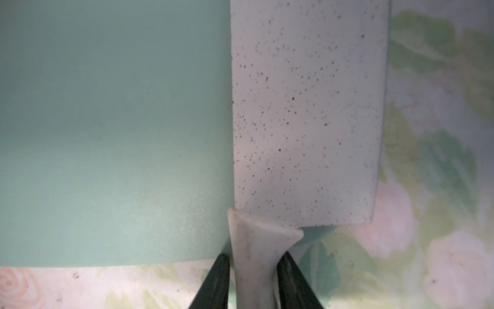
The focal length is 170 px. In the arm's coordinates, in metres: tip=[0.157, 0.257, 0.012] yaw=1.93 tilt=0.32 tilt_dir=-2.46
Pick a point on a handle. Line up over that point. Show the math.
Handle: pixel (254, 254)
Where the gripper would land: (255, 257)
Gap right in the image ≈ 0.000 m
Gap up in the image ≈ 0.011 m
Image right, in the arm's axes = (cos(yaw), sin(yaw)) = (cos(1.93), sin(1.93)) = (-0.352, 0.936)
Image up, in the arm's axes = (-sin(yaw), cos(yaw)) = (-0.936, -0.352)
Move = gap right · image right + gap up · image up = 0.000 · (-0.352, 0.936) + 0.011 · (-0.936, -0.352) = (-0.010, -0.004) m
Target = tip + move = (0.157, 0.257) + (-0.010, -0.004) = (0.147, 0.253) m
Length of the move = √((-0.010)² + (-0.004)²) = 0.011 m
Lined up before moving (within 0.02 m)? 0.011 < 0.02, so yes
